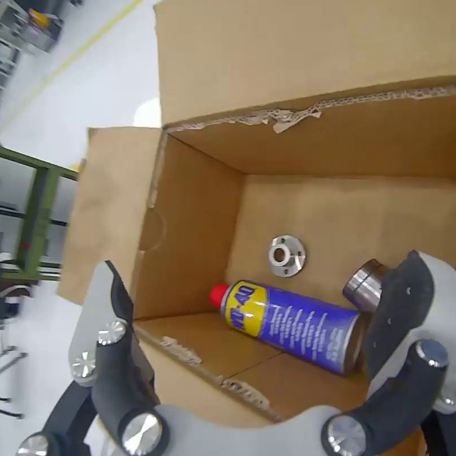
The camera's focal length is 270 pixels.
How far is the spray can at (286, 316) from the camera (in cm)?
30.3
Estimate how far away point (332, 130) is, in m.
0.218
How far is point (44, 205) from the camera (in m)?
1.323
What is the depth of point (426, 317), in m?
0.073
